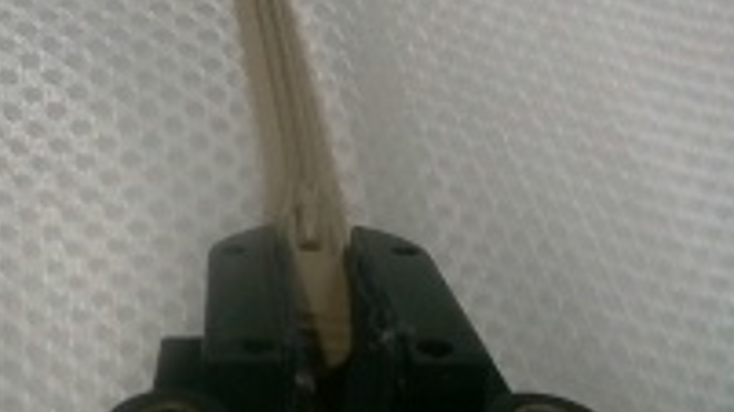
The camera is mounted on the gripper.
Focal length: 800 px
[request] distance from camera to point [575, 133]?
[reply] about 14.0cm
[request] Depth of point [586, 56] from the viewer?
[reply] about 14.8cm
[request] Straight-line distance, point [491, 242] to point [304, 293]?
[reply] about 4.1cm
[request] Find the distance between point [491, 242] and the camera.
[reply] about 12.7cm
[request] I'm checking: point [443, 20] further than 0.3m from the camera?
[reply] no
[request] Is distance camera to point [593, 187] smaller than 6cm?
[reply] no
